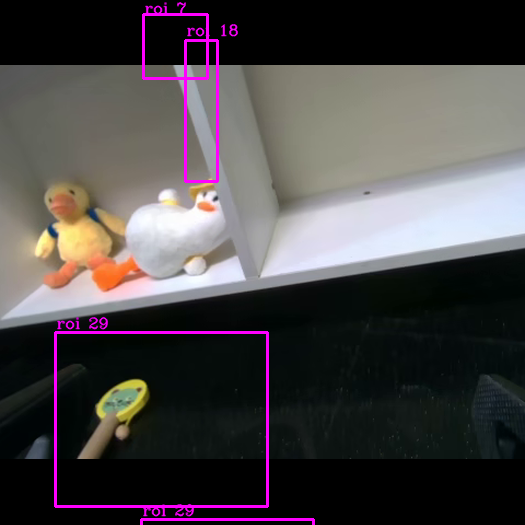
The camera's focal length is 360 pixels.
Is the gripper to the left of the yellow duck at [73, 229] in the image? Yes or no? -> No
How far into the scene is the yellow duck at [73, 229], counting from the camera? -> 0.449 meters
